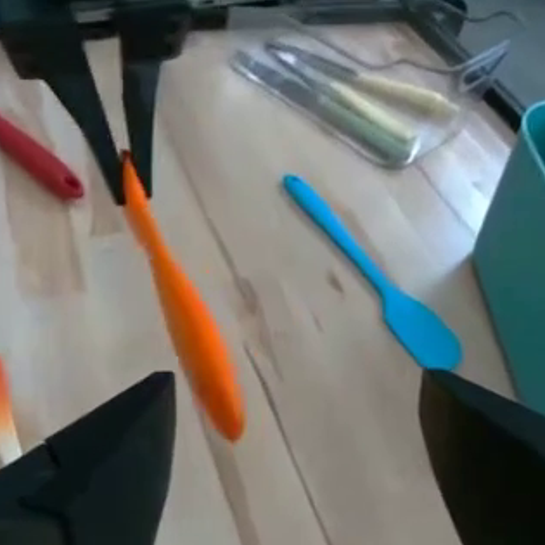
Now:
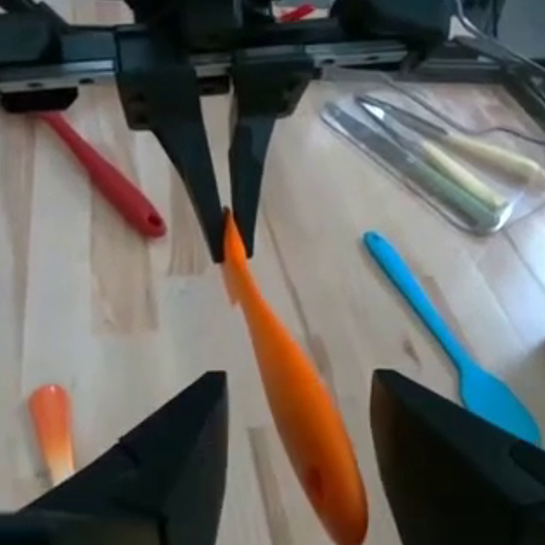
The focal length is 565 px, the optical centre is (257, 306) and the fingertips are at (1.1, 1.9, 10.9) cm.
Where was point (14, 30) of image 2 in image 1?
out of view
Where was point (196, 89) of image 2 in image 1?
[79, 34]
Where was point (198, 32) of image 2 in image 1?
out of view
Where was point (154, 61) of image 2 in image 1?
[35, 8]
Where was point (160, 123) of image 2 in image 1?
[48, 72]
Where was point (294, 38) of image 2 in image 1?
out of view
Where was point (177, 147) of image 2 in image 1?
[67, 94]
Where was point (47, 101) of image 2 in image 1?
out of view
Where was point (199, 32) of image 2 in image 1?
out of view
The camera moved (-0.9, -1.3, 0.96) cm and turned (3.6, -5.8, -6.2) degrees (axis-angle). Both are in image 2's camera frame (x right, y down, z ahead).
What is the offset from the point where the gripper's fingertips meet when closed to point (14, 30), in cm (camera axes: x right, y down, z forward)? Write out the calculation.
Match in image 1: out of view, so can't triangulate
Estimated depth ≈ 20.1 cm
Right of the camera = (x − centre x) × depth / focal length = (14 − 257) × 20.1 / 565 = -8.6 cm
Down from the camera = (y − centre y) × depth / focal length = (30 − 306) × 20.1 / 565 = -9.8 cm
Offset = (right, down, depth) − fingertips = (-8.6, -9.8, 20.1) − (1.1, 1.9, 10.9) = (-9.7, -11.7, 9.2) cm
Between the fingers? no
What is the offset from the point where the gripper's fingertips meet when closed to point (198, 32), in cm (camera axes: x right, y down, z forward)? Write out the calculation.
Match in image 1: out of view, so can't triangulate
Estimated depth ≈ 21.4 cm
Right of the camera = (x − centre x) × depth / focal length = (198 − 257) × 21.4 / 565 = -2.2 cm
Down from the camera = (y − centre y) × depth / focal length = (32 − 306) × 21.4 / 565 = -10.4 cm
Offset = (right, down, depth) − fingertips = (-2.2, -10.4, 21.4) − (1.1, 1.9, 10.9) = (-3.3, -12.3, 10.5) cm
Between the fingers? no
